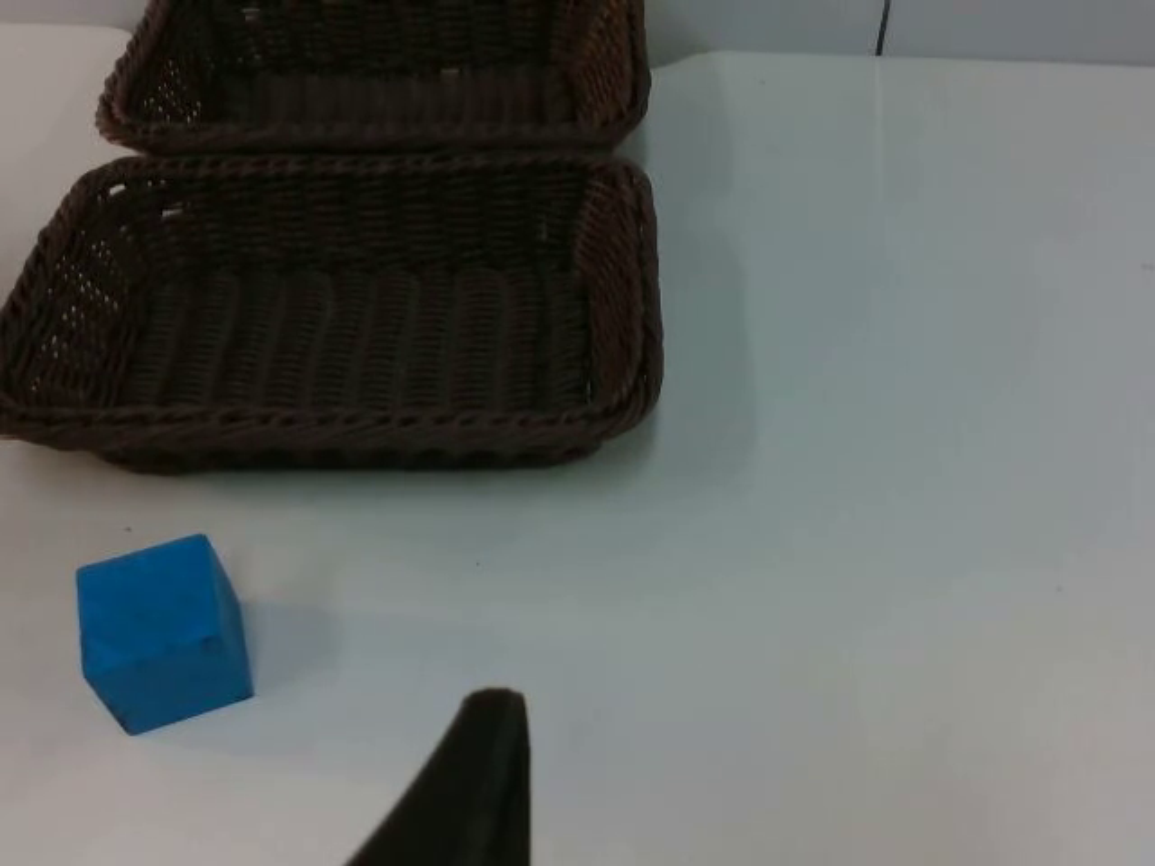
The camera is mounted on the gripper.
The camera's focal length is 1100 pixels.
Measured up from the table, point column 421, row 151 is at 2.5in.
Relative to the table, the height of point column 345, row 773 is 0.0in.
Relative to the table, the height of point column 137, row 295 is 0.7in.
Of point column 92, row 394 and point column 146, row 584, point column 146, row 584 is higher.
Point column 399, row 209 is 1.6in above the table.
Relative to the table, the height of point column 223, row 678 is 0.7in.
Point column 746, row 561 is 0.0in above the table.
